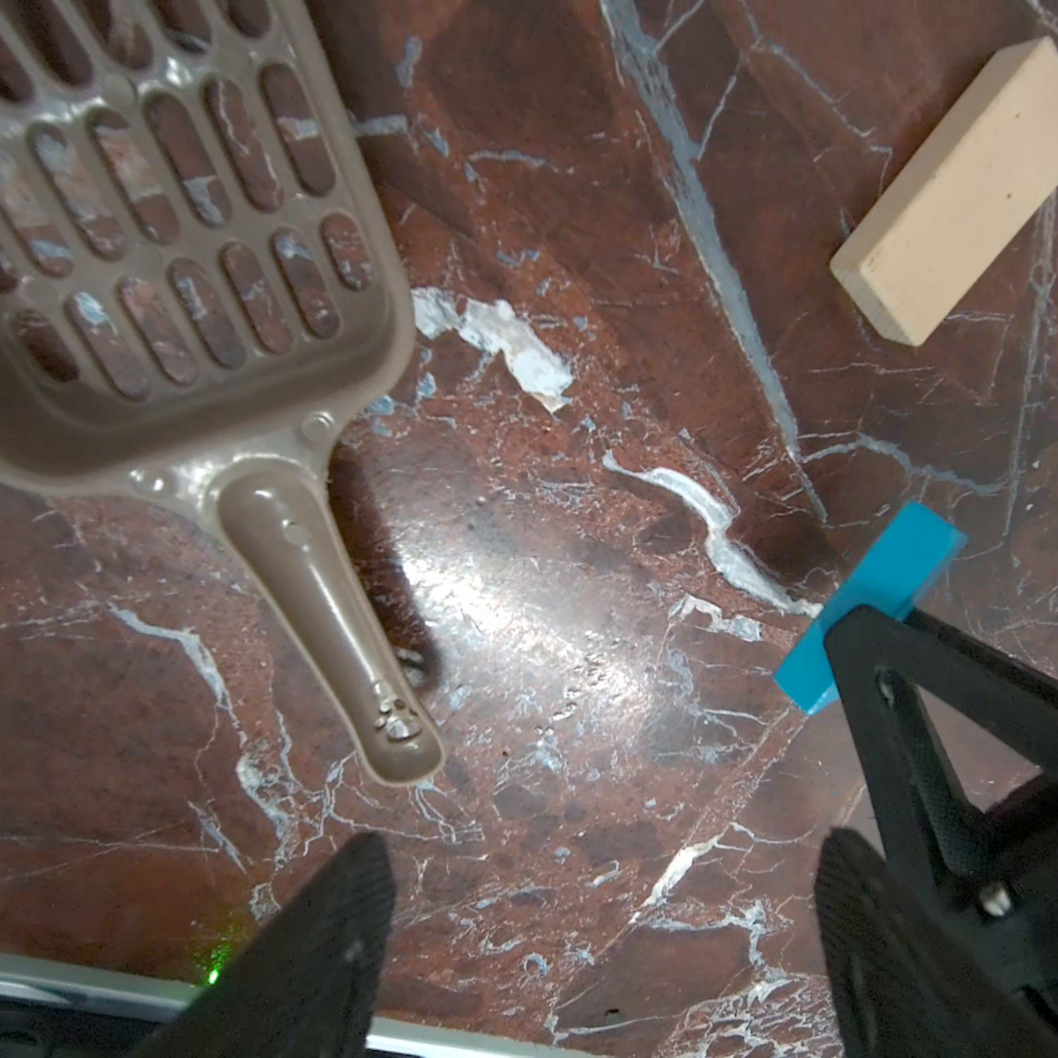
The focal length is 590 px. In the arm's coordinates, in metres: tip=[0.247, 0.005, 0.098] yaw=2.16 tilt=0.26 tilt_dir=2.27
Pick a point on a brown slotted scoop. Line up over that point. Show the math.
Brown slotted scoop: at (64, 228)
Where the gripper would land: (525, 578)
Error right in the image ≈ -0.084 m
Error up in the image ≈ 0.087 m
Image right, in the arm's axes = (cos(yaw), sin(yaw)) = (cos(2.16), sin(2.16)) = (-0.556, 0.831)
Image up, in the arm's axes = (-sin(yaw), cos(yaw)) = (-0.831, -0.556)
Move = error right * image right + error up * image up = -0.084 * (-0.556, 0.831) + 0.087 * (-0.831, -0.556) = (-0.026, -0.118) m
Target = tip + move = (0.247, 0.005) + (-0.026, -0.118) = (0.221, -0.113) m
Length of the move = sqrt((-0.026)^2 + (-0.118)^2) = 0.121 m
Already lined up (within 0.02 m)? 0.121 >= 0.02, so no
